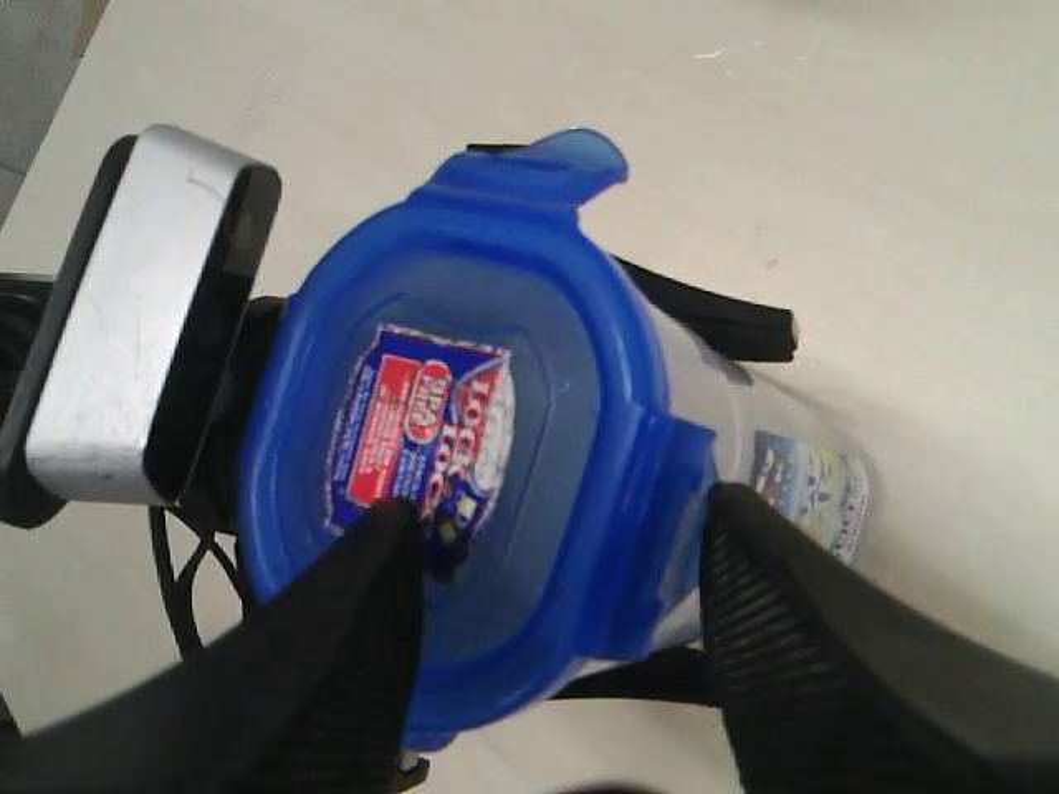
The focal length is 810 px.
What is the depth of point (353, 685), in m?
0.076
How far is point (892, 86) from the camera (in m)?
0.254
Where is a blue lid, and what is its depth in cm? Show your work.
Position in the image: (472, 288)
Opposite edges: (388, 211), (541, 695)
Span in pixels = sqrt((541 - 388)**2 + (695 - 211)**2) = 508 px
Actual span ~ 6.8 cm
Depth = focal length * actual span / span in pixels = 810 * 6.8 / 508 = 10.8 cm
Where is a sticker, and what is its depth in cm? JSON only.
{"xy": [424, 425], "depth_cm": 11.1}
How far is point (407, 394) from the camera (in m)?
0.113
